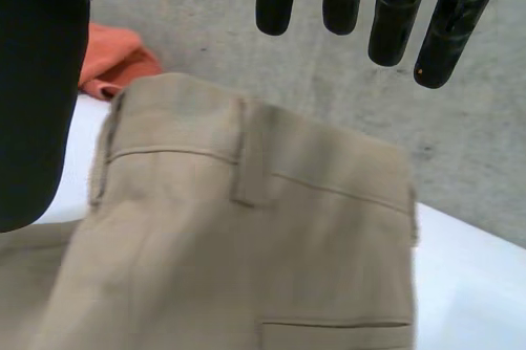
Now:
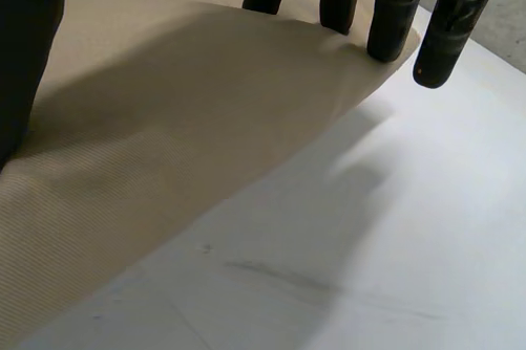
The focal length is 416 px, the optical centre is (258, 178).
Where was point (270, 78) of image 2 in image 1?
[189, 349]
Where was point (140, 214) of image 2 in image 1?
out of view
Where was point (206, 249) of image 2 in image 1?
out of view
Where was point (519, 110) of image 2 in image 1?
[417, 249]
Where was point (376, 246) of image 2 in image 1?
out of view
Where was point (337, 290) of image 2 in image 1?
out of view
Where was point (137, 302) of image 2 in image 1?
out of view
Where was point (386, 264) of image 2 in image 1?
out of view
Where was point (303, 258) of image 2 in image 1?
out of view
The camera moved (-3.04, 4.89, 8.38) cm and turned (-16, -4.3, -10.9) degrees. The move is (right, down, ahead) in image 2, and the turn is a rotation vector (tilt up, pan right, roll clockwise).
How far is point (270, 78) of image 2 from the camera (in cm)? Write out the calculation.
Match in image 1: (189, 349)
Lens distortion: small
Without the rotation = (189, 349) rotated by (16, 4.3, 10.9) degrees = (206, 212)
Disparity in y = 212 − 78 = 134 px
Pixels from centre = 212 − 178 = 34 px
Depth = (focal length × move down − pixels from centre × move ahead) / disparity = (416 × 4.89 − 34 × 8.38) / 134 = (2034.24 − 284.92) / 134 = 1749.32 / 134 = 13.1 cm
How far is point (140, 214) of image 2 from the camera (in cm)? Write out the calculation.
Match in image 1: out of view, so can't triangulate
Depth ≈ 9.5 cm
